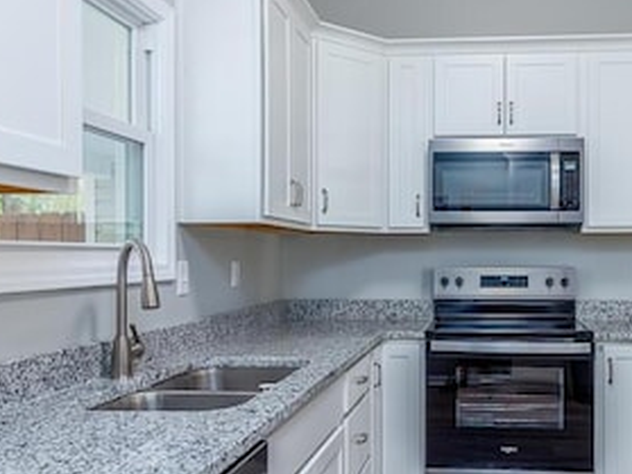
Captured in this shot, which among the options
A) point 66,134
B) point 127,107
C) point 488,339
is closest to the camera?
point 66,134

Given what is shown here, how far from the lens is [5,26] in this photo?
118cm

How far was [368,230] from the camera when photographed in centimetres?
327

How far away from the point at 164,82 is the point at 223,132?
9.8 inches

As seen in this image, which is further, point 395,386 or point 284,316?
point 284,316

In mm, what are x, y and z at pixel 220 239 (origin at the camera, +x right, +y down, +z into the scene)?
(-364, 12, 2855)

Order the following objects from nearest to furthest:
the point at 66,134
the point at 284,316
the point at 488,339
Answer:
the point at 66,134 < the point at 488,339 < the point at 284,316

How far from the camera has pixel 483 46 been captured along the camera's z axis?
3.18 m

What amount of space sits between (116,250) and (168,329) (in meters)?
0.36

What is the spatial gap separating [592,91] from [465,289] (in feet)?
3.72

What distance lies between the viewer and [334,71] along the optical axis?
3.15 metres

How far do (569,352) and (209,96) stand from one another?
1746 mm

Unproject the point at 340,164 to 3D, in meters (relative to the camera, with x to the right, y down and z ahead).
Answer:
(0.13, -0.33, 3.17)

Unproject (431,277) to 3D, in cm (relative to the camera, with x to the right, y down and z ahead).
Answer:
(61, 22, 349)

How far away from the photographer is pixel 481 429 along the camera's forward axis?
2.83 meters

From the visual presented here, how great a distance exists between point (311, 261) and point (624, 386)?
1.71 metres

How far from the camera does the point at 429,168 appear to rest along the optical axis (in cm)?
314

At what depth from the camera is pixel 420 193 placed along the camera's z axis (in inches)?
129

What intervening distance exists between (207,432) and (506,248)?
240 centimetres

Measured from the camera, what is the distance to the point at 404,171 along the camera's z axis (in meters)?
3.29

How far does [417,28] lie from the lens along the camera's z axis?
3.57 m

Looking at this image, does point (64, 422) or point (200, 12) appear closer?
point (64, 422)

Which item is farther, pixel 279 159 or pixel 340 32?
pixel 340 32
